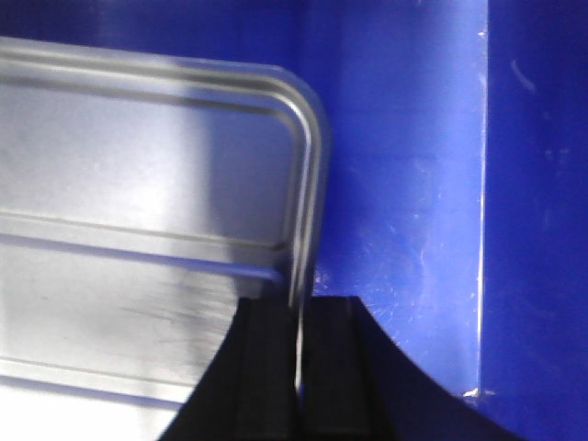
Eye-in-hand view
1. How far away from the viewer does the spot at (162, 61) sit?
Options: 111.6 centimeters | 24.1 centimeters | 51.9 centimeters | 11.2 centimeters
11.2 centimeters
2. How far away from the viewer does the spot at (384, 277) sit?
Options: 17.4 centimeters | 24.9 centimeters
24.9 centimeters
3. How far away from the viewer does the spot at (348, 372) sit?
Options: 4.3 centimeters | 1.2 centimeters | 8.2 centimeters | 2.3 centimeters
8.2 centimeters
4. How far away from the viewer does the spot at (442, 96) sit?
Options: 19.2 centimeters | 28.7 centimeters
28.7 centimeters
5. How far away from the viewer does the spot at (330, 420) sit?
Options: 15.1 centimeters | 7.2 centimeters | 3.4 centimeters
7.2 centimeters
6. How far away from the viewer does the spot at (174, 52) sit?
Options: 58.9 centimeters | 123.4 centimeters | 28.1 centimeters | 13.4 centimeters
28.1 centimeters
